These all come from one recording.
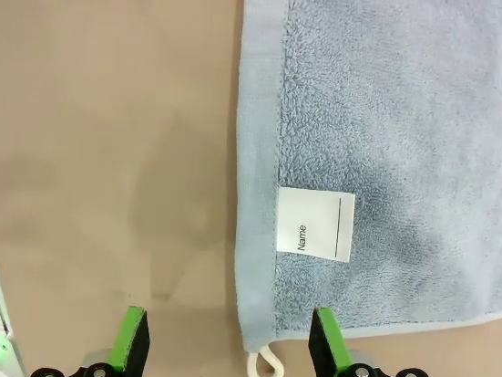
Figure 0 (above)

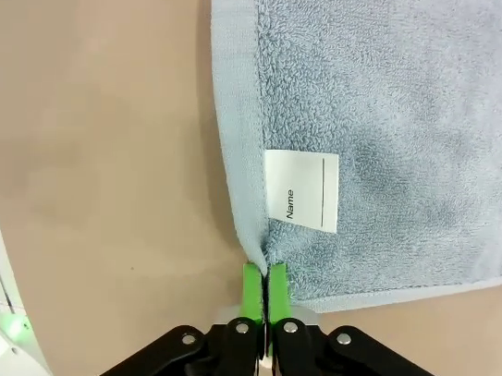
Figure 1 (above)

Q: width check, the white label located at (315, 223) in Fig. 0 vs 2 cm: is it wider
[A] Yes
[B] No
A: [A] Yes
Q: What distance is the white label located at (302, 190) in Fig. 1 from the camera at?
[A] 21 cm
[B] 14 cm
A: [B] 14 cm
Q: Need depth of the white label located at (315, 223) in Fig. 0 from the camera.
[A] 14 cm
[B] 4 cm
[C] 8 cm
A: [A] 14 cm
